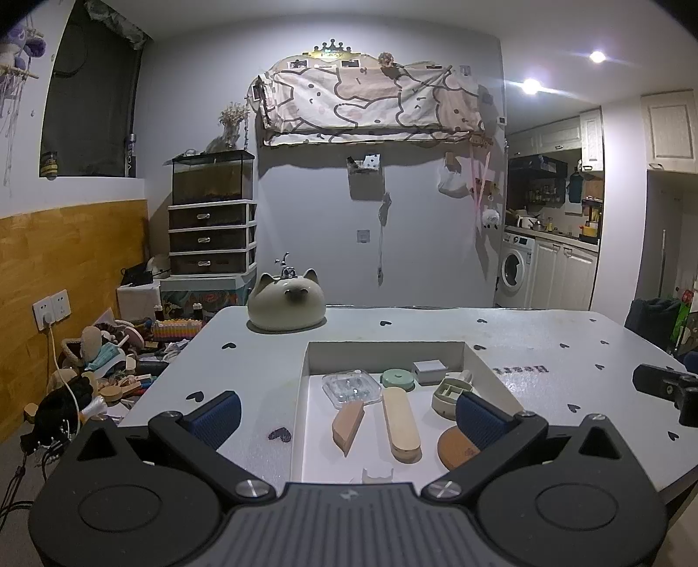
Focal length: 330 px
**Question:** Along the viewing direction, how far away is the table @ x=545, y=344?
A) 127.9 cm
B) 63.7 cm
C) 15.8 cm
D) 31.7 cm
**Answer:** B

**Question:** For the shallow white box @ x=488, y=370 and the round cork coaster @ x=455, y=447, how much farther from the camera is the first?
A) 6.9 cm
B) 10.0 cm
**Answer:** B

**Question:** What's the distance from my viewpoint to the round green tin @ x=395, y=379?
A) 47.9 cm
B) 81.3 cm
C) 137.8 cm
**Answer:** A

**Question:** In this image, which is closer: the cream cat-shaped ceramic pot @ x=285, y=305 or the long wooden block @ x=399, y=423?
A) the cream cat-shaped ceramic pot
B) the long wooden block
**Answer:** B

**Question:** The small white cube @ x=429, y=370 vs the wooden wedge @ x=347, y=427: is the first one nearer the camera?
A) Yes
B) No
**Answer:** B

**Question:** how far apart the shallow white box @ x=488, y=370 and the point at x=504, y=134
A) 227.1 cm
B) 129.9 cm
**Answer:** B

**Question:** Please report the distance between the lens and the point at x=377, y=67.
A) 58.4 cm
B) 108.2 cm
**Answer:** B

